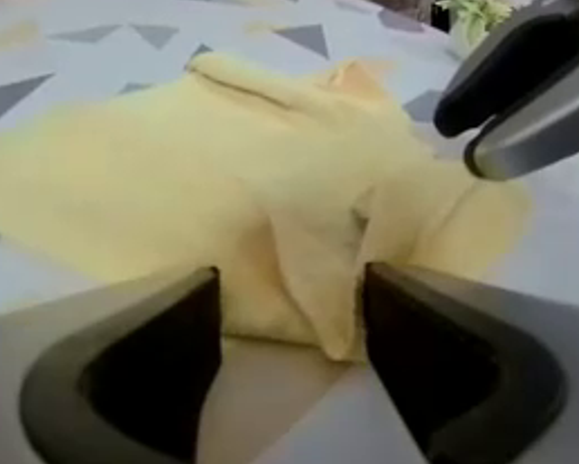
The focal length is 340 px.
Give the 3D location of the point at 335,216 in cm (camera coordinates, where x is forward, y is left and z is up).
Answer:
(13.6, -1.8, 0.6)

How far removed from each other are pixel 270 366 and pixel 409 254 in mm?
67

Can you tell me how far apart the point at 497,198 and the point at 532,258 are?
0.040 metres

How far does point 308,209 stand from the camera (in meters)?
0.136

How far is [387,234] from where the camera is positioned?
0.136 metres

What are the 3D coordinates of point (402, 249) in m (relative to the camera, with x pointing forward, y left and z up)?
(0.135, -0.045, -0.008)

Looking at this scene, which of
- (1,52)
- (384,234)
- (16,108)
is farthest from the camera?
(1,52)

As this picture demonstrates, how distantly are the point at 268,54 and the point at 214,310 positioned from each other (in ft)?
0.781

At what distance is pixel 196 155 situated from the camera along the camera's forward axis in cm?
14.3

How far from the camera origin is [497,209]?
0.169 metres

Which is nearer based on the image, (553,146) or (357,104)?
(553,146)

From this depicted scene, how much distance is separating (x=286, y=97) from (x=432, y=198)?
0.282ft

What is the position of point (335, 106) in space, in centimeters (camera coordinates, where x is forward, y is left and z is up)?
(16.1, -2.4, 6.2)

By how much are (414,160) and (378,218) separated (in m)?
0.041

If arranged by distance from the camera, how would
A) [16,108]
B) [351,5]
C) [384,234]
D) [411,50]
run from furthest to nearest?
[351,5]
[411,50]
[16,108]
[384,234]

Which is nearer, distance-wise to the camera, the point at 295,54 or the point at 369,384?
the point at 369,384

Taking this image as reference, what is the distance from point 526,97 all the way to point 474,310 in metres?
0.116

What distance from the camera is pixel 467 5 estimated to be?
0.927ft

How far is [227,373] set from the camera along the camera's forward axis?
110mm

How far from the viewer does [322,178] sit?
0.464ft

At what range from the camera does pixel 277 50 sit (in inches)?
10.76

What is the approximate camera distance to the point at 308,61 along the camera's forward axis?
10.49 inches

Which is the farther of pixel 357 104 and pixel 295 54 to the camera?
pixel 295 54
